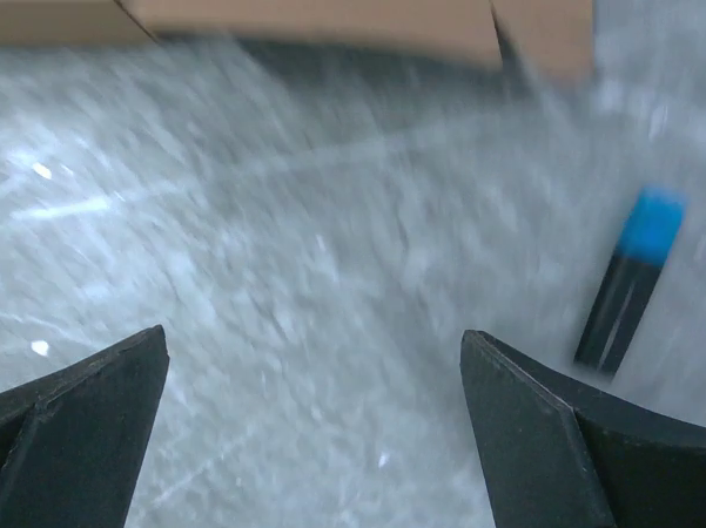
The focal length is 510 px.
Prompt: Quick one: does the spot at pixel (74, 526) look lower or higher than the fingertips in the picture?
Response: Lower

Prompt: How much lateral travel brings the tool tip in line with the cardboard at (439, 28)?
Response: Right 51 millimetres

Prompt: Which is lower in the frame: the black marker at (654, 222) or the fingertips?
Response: The fingertips

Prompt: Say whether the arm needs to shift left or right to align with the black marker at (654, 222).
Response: Right

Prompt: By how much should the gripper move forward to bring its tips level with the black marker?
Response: 121 millimetres

